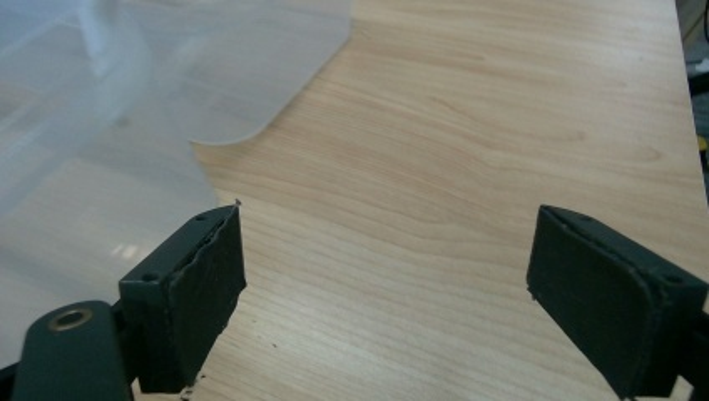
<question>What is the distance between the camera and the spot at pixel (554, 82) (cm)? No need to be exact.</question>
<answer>Around 26 cm.</answer>
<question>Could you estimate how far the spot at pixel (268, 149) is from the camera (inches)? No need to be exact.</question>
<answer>Around 9 in.</answer>
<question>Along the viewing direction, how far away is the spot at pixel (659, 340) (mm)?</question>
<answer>Around 64 mm.</answer>
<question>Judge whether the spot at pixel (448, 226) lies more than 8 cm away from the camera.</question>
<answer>Yes.</answer>
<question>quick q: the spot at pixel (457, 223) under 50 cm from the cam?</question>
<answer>Yes.</answer>
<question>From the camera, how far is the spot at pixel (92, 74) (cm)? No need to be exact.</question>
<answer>Around 12 cm.</answer>
